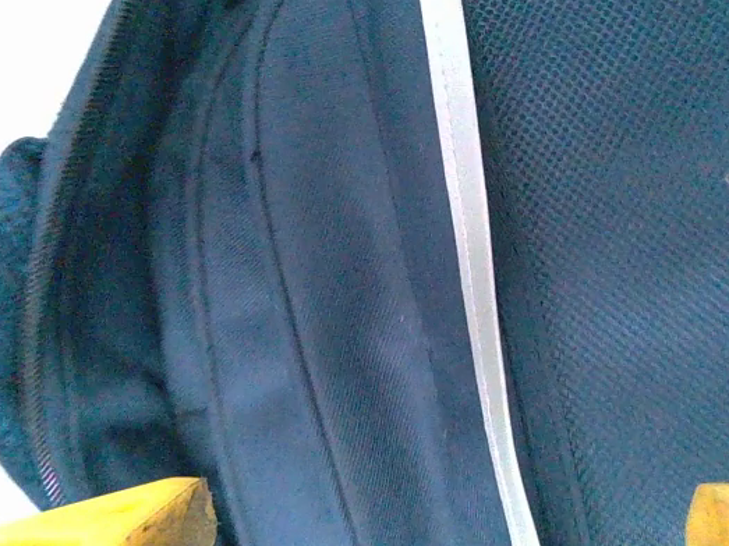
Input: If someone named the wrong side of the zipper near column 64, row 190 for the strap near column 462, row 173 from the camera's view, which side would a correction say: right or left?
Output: right
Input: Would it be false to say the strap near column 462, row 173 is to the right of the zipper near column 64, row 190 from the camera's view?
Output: no
